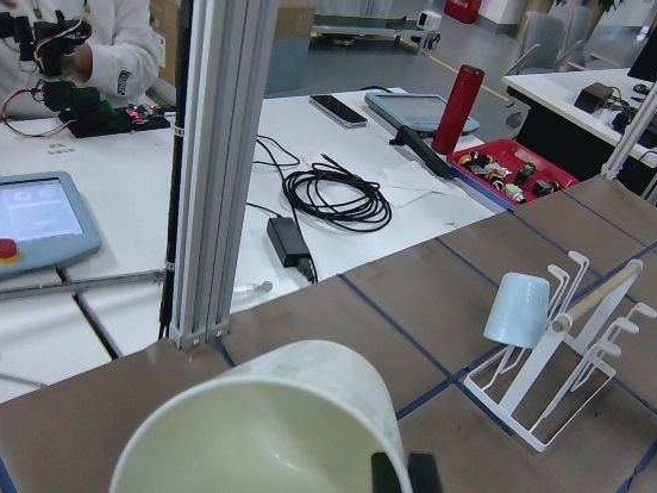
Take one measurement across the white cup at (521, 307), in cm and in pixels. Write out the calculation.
True size ~ 8.9 cm
Edge pixels: (509, 344), (532, 276)
Size in the image = sqrt((532 - 509)**2 + (344 - 276)**2) = 72 px
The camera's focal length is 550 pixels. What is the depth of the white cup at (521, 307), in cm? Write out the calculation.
Distance = focal length * true size / size in the image = 550 * 8.9 / 72 = 68.0 cm
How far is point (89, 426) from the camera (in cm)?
55.4
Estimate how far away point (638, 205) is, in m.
1.375
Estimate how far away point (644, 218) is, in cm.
132.1
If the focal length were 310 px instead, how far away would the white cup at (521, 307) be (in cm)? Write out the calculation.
Distance = focal length * true size / size in the image = 310 * 8.9 / 72 = 38.3 cm
